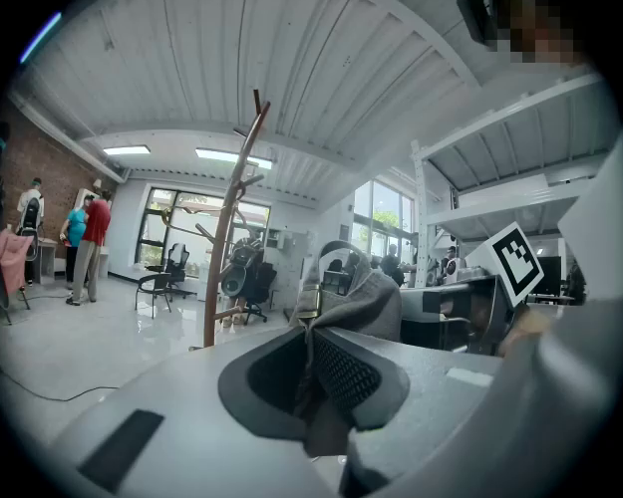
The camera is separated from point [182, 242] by 291 cm.
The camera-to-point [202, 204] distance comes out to 319 cm.
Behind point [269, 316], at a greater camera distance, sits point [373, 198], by 165 cm.
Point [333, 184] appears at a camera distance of 306 cm.
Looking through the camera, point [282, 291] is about 312 cm away.
